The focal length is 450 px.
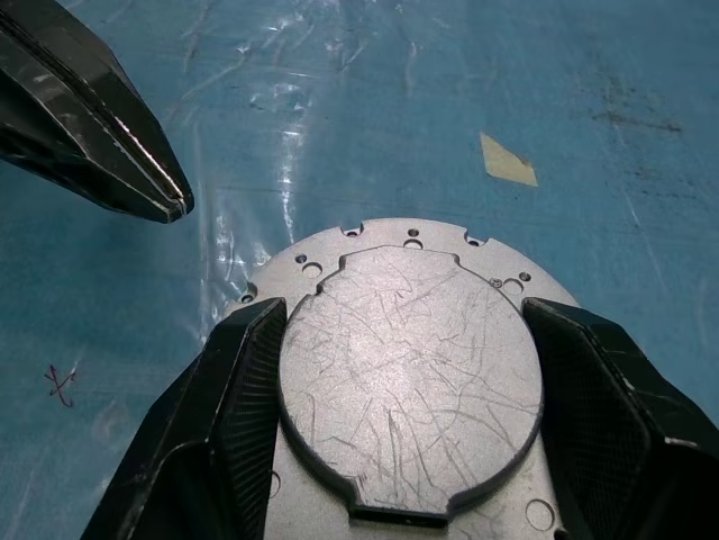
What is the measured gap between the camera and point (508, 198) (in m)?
0.190

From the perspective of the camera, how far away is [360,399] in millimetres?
79

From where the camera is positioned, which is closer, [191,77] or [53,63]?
[53,63]

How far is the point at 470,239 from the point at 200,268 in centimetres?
8.7

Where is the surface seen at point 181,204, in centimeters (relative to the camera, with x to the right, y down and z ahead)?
(-3.6, -1.5, 9.4)

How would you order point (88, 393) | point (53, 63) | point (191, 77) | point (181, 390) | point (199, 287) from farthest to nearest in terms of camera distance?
1. point (191, 77)
2. point (199, 287)
3. point (88, 393)
4. point (53, 63)
5. point (181, 390)

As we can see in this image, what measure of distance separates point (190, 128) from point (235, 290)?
0.079 metres

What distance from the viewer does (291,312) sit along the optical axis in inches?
3.66

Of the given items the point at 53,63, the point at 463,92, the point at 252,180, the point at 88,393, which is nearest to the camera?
the point at 53,63

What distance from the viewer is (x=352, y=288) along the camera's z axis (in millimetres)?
97

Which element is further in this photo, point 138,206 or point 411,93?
point 411,93

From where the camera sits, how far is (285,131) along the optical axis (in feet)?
0.617

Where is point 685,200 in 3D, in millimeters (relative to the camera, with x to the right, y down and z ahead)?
(162, -36, 211)

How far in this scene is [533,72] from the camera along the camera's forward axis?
0.247 metres

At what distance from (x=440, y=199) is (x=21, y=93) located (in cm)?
14.1

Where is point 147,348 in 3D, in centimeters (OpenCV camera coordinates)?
(-6.0, 2.2, 13.0)

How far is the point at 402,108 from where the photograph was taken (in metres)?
0.209

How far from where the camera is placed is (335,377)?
0.270 ft

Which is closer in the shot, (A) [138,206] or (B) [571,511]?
(B) [571,511]

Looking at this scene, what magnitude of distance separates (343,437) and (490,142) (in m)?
0.174

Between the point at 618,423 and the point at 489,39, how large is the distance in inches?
9.94

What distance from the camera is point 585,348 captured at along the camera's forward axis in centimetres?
7.5

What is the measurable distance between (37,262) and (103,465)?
0.224 ft
